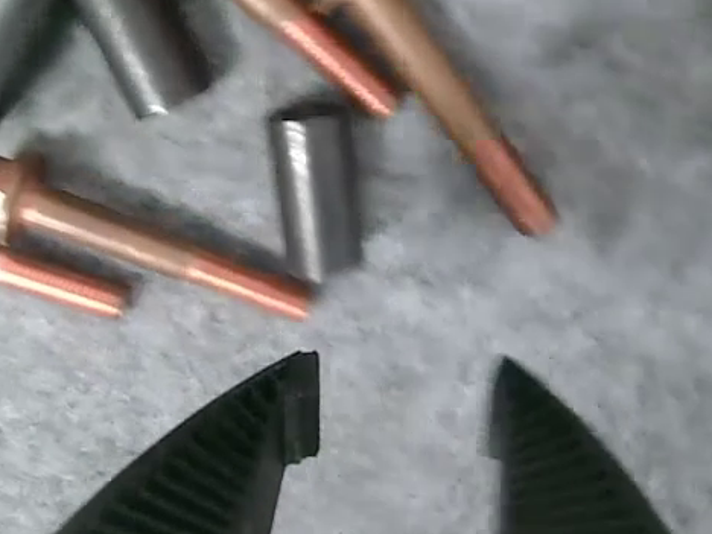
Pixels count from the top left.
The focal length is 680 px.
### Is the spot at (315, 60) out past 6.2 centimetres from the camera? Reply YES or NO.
YES

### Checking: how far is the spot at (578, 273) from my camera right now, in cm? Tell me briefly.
Seen from the camera, the spot at (578, 273) lies at a depth of 16 centimetres.

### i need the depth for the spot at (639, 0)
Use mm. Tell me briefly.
The spot at (639, 0) sits 139 millimetres from the camera.

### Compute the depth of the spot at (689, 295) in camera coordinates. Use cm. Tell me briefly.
The spot at (689, 295) sits 16 centimetres from the camera.

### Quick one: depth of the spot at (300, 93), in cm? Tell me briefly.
In camera coordinates, the spot at (300, 93) has a depth of 15 centimetres.

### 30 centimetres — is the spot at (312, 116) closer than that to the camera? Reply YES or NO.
YES

